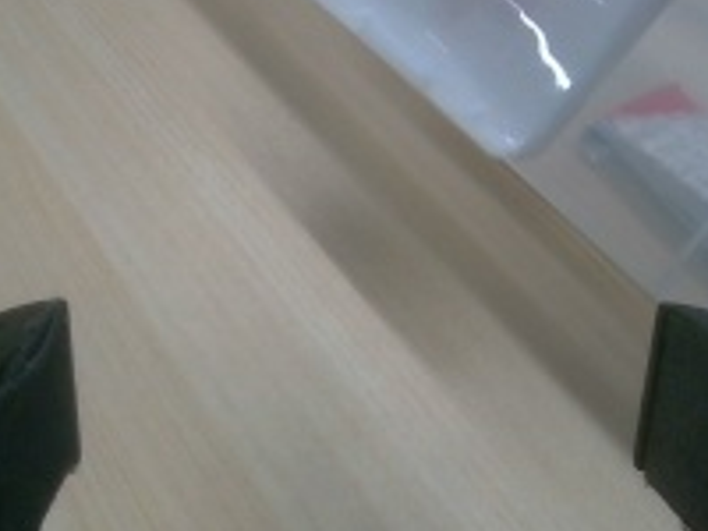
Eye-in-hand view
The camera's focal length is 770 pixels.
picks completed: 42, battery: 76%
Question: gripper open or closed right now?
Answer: Open

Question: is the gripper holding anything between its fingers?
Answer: No, there's nothing between the fingers.

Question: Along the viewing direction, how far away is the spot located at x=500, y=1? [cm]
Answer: 15.2

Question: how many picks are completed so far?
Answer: 42 picks are completed so far.

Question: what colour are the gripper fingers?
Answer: Black

